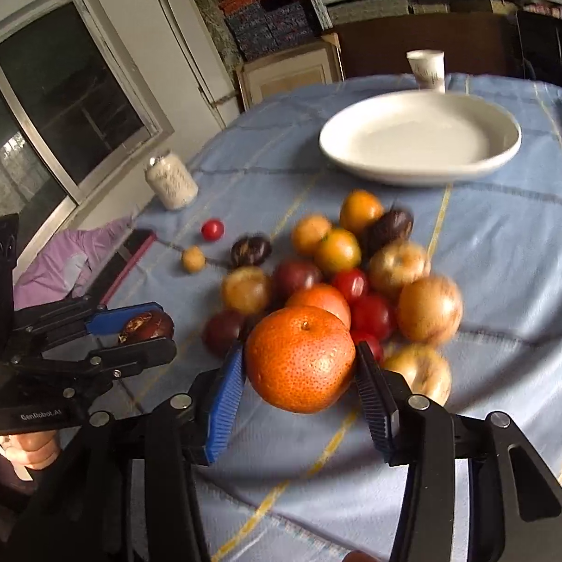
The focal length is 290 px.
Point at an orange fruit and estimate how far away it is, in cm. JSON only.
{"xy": [300, 353], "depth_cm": 10.3}
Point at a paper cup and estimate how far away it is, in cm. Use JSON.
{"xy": [427, 63], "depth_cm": 36.8}
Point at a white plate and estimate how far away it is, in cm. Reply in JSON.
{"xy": [416, 136], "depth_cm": 32.6}
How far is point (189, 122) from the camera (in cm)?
131.5
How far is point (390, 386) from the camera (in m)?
0.086
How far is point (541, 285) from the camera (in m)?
0.159
